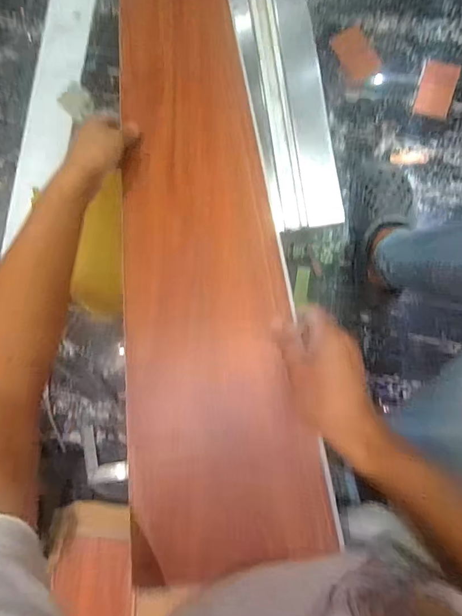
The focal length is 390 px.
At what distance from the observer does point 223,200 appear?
18.00 inches

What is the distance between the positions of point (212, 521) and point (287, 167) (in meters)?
0.462

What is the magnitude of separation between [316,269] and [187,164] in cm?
43.1

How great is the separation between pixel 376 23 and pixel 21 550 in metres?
1.026

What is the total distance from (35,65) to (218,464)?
941mm

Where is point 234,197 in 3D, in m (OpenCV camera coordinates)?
(0.003, -0.134, 0.455)

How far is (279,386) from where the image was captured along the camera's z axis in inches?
15.41

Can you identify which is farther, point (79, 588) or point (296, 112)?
point (79, 588)

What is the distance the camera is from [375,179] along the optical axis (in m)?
0.759

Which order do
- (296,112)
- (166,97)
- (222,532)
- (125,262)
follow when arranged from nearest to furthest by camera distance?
(222,532), (125,262), (166,97), (296,112)

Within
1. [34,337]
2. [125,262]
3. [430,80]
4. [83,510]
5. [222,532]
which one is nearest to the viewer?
[34,337]

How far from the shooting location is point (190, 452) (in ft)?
1.281

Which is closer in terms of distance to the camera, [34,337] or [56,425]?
[34,337]

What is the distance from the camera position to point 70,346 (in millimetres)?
862

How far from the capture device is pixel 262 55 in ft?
1.845

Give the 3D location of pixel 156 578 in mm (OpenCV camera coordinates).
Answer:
(-66, 230, 364)

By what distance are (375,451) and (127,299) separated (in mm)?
278

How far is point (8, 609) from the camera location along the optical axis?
21.5 cm

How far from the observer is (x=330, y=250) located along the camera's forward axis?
827 mm

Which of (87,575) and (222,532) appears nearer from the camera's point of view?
(222,532)

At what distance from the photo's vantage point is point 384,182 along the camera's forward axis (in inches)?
29.70

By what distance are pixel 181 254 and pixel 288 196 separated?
8.74 inches

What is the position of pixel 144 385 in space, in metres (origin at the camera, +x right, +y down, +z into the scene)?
(-0.089, 0.076, 0.402)
